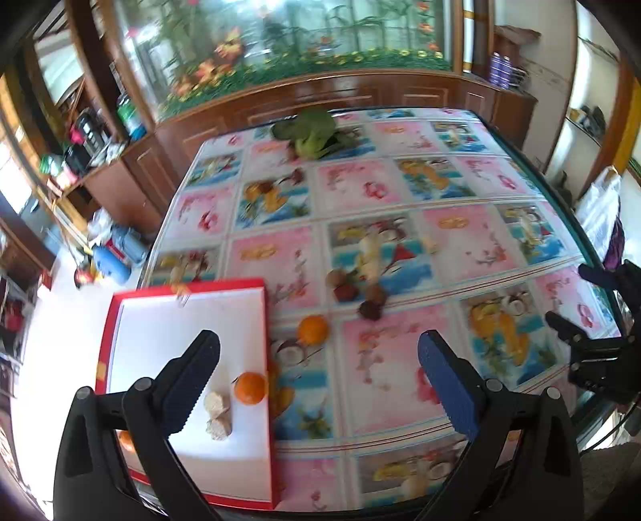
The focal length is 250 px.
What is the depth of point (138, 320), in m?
0.284
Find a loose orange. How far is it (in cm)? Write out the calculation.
Location: (312, 330)
Edges: (297, 331), (329, 331)
Size in the image = 329 - 297 = 32 px
Real size ≈ 3.3 cm
Depth = focal length × real size / size in the image = 250 × 3.3 / 32 = 25.8 cm
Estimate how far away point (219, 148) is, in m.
0.546
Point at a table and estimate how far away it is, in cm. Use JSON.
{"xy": [460, 247], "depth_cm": 29.7}
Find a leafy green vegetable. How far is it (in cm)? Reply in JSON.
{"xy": [311, 135], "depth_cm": 41.1}
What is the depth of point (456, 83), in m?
0.950
